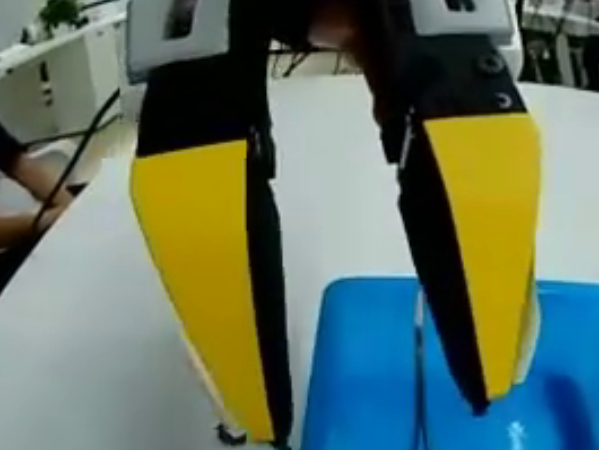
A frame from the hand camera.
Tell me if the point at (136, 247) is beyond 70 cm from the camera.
No.

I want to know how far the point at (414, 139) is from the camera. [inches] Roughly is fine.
3 in.

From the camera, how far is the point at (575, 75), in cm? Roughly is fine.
198 cm.

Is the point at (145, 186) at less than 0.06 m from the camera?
No.

